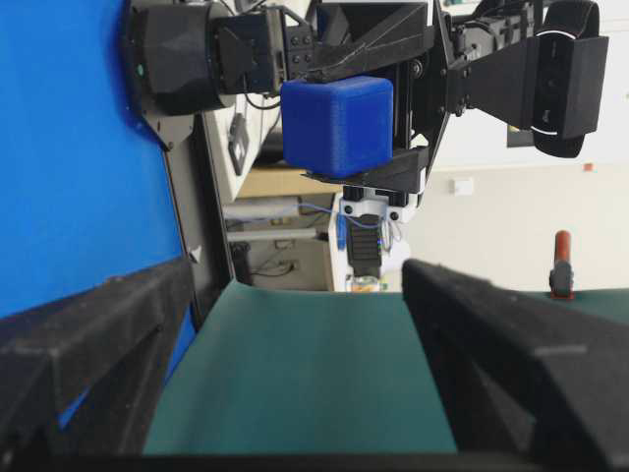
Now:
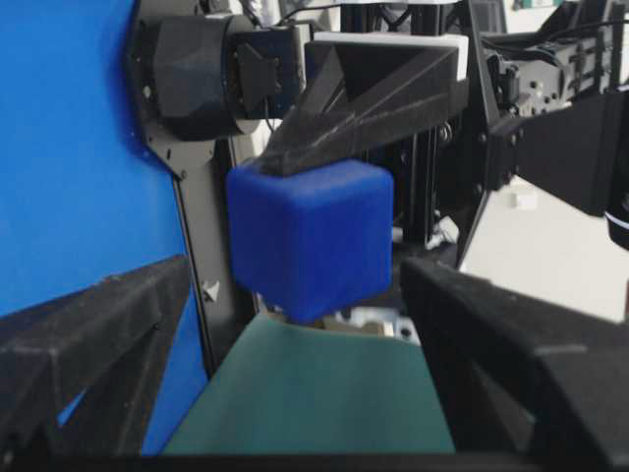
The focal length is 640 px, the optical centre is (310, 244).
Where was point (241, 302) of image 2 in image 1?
[217, 270]
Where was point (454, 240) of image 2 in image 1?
[426, 145]
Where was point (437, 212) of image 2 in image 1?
[413, 131]
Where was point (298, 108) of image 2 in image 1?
[323, 43]
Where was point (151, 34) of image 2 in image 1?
[142, 19]
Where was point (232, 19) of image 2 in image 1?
[212, 5]
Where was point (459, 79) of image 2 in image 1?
[428, 25]
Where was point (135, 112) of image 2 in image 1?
[130, 88]
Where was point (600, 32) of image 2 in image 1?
[524, 11]
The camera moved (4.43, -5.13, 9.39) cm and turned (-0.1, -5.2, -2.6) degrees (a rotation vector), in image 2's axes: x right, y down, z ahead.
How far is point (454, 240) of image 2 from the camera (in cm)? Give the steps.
In image 1: (426, 145)
Lens distortion: small
Corrected for the turn = (426, 145) rotated by (0.1, 5.2, 2.6) degrees = (492, 149)
Shift in y = 149 − 240 = -91 px
Pixels from centre = 149 − 244 = -95 px
Depth = (focal length × move down − pixels from centre × move ahead) ÷ shift = (640 × (-5.13) − (-95) × 9.39) ÷ (-91) = (-3283.2 − (-892.05)) ÷ (-91) = -2391.15 ÷ (-91) = 26.3 cm
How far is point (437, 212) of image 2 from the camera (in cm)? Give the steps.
In image 1: (413, 131)
Lens distortion: small
Corrected for the turn = (413, 131) rotated by (0.1, 5.2, 2.6) degrees = (479, 134)
Shift in y = 134 − 212 = -78 px
Pixels from centre = 134 − 244 = -110 px
Depth = (focal length × move down − pixels from centre × move ahead) ÷ shift = (640 × (-5.13) − (-110) × 9.39) ÷ (-78) = (-3283.2 − (-1032.9)) ÷ (-78) = -2250.3 ÷ (-78) = 28.9 cm
